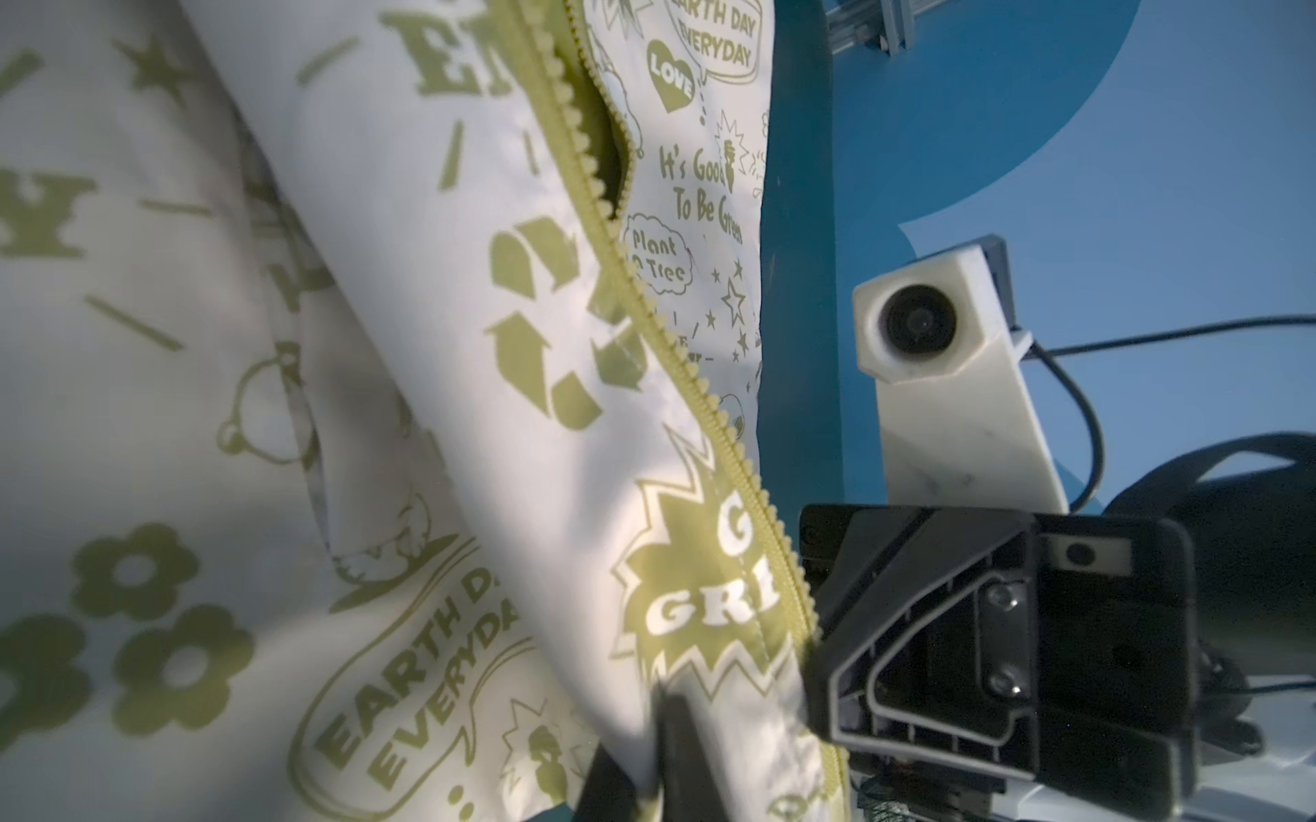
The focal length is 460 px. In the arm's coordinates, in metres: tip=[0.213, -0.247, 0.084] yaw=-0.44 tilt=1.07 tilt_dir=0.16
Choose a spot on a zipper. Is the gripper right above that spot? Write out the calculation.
Zipper: at (573, 155)
Spot straight below the gripper: (481, 670)
Gap right in the image ≈ -0.030 m (measured parallel to the ground, though from here the point appears right of the landing spot)
Gap up in the image ≈ 0.092 m
Image right, in the arm's axes = (cos(yaw), sin(yaw)) = (cos(-0.44), sin(-0.44)) = (0.905, -0.426)
Image up, in the arm's axes = (-sin(yaw), cos(yaw)) = (0.426, 0.905)
Move = gap right × image right + gap up × image up = -0.030 × (0.905, -0.426) + 0.092 × (0.426, 0.905) = (0.012, 0.096) m
Goal = tip + move = (0.213, -0.247) + (0.012, 0.096) = (0.225, -0.151) m
Distance to move = √(0.012² + 0.096²) = 0.097 m
Lined up (within 0.02 m)? 0.097 ≥ 0.02, so no
